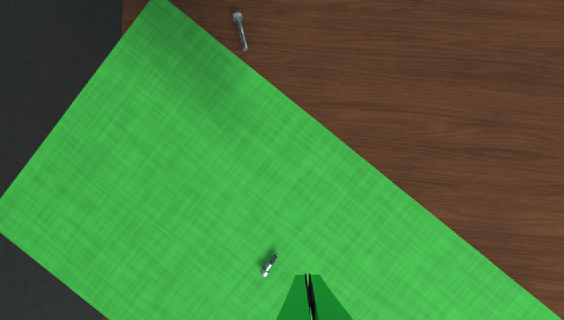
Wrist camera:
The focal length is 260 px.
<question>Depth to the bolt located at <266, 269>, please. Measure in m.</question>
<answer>0.251</answer>
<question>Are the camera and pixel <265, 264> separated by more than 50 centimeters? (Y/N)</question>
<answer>N</answer>
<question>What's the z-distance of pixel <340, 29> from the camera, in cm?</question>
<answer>24.8</answer>
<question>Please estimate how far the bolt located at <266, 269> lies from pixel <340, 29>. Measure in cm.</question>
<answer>24.4</answer>
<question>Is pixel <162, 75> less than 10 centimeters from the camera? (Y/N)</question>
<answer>N</answer>
